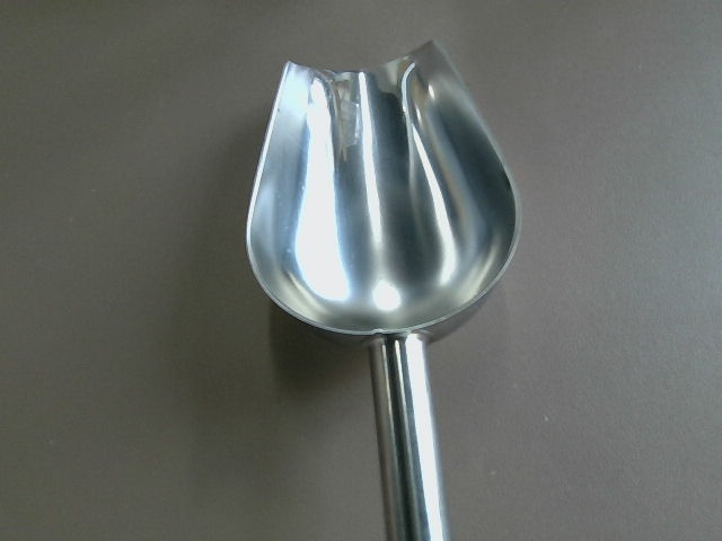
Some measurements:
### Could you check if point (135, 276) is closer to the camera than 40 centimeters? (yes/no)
Yes.

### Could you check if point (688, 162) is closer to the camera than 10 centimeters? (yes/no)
No.

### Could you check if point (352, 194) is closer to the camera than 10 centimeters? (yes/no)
No.

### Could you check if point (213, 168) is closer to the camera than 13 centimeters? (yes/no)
No.

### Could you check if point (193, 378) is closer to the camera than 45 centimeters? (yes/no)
Yes.

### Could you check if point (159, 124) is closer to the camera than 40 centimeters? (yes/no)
Yes.

